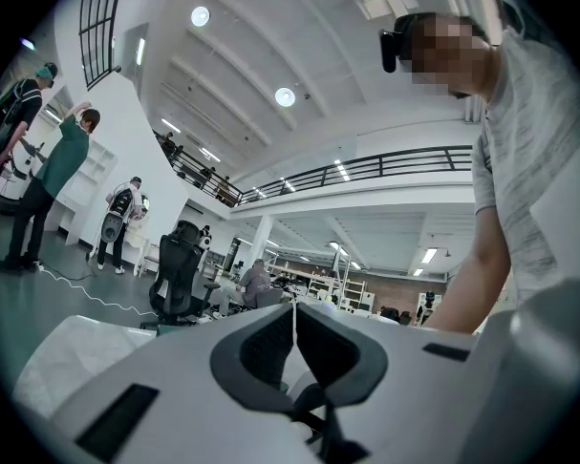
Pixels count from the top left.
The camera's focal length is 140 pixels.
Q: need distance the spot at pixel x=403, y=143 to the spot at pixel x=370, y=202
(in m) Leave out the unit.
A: 2.01
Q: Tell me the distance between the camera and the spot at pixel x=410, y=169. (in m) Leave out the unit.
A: 2.19
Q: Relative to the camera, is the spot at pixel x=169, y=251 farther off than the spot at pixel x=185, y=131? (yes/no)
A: no
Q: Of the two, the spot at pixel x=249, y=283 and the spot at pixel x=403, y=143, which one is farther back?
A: spot at pixel x=403, y=143
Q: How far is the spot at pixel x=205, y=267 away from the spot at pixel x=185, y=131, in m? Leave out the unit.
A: 7.22
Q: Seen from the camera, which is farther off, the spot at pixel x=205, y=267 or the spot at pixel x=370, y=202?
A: spot at pixel x=205, y=267
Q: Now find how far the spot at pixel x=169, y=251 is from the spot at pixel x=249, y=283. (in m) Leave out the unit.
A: 1.33
